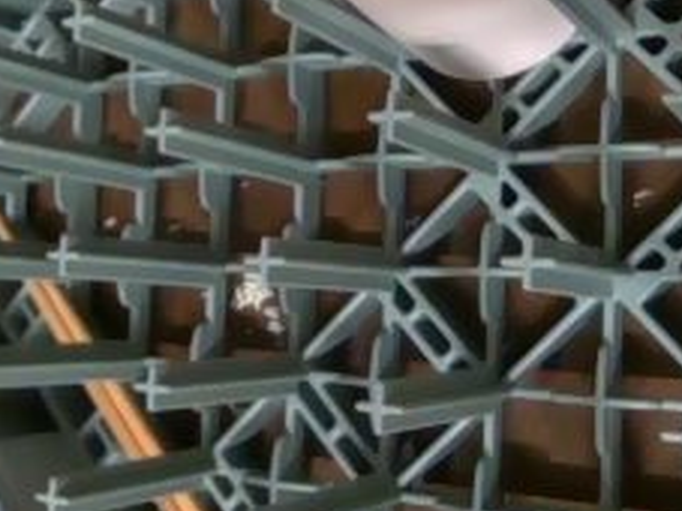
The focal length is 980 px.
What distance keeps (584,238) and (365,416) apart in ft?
0.316

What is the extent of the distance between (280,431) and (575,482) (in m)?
0.106

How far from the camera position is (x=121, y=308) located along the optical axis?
399 millimetres

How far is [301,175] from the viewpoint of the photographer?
13.83 inches

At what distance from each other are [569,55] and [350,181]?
0.294 feet

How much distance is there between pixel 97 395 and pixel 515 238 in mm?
176

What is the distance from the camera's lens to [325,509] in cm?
30.5

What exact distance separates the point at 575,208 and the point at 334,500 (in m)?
0.119

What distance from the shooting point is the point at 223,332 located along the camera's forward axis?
1.224 feet

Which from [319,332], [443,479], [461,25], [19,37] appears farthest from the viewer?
[19,37]

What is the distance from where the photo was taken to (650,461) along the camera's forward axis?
0.968 feet

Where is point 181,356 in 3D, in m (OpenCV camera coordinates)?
(-0.062, 0.039, 0.383)

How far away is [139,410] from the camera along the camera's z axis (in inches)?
14.88

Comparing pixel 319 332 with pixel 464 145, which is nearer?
pixel 464 145

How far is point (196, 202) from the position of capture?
0.383m

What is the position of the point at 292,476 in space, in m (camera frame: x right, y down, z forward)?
(-0.017, 0.078, 0.347)

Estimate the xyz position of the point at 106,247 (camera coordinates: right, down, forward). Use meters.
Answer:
(-0.081, -0.003, 0.340)

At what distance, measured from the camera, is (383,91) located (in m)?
0.347

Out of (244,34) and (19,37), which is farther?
(19,37)

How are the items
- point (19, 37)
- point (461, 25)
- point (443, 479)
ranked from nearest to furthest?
point (461, 25)
point (443, 479)
point (19, 37)

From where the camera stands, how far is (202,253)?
14.37 inches

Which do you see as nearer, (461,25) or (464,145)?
(461,25)

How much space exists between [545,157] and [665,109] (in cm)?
3.9
